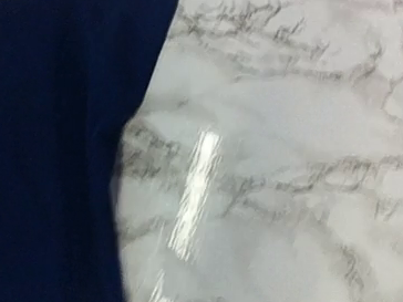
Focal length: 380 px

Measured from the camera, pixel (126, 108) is 31 cm away.
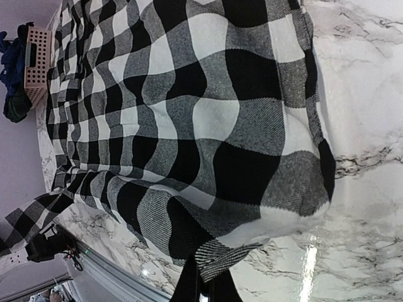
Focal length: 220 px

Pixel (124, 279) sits 38 cm from the camera.
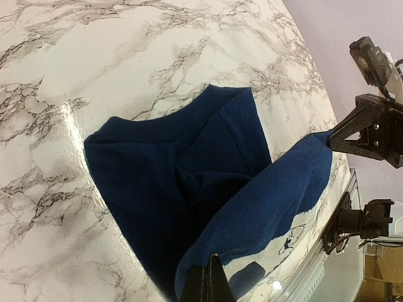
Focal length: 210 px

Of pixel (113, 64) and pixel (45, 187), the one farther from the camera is pixel (113, 64).
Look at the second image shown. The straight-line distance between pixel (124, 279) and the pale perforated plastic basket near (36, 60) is 62 cm.
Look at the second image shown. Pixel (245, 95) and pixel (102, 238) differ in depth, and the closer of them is pixel (245, 95).
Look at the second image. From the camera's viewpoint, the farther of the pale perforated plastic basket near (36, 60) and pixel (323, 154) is the pale perforated plastic basket near (36, 60).
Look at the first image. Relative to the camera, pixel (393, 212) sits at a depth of 30 cm.
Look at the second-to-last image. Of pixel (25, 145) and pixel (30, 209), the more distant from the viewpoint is pixel (25, 145).
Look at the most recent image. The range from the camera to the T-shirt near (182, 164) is 23 cm.
